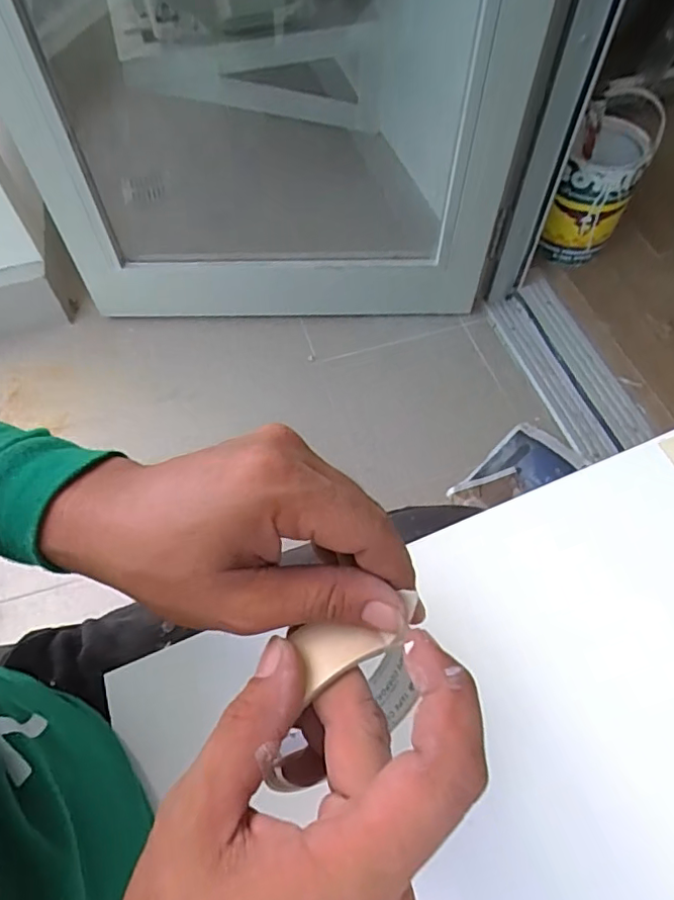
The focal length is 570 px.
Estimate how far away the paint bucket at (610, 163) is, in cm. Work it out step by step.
Edge pixels: (640, 86), (566, 264)
Real span ≈ 32.7 cm
Span in the image = √((640 − 566)² + (264 − 86)²) = 193 px
Depth = focal length × real span ÷ span in the image = 570 × 32.7 ÷ 193 = 96.6 cm
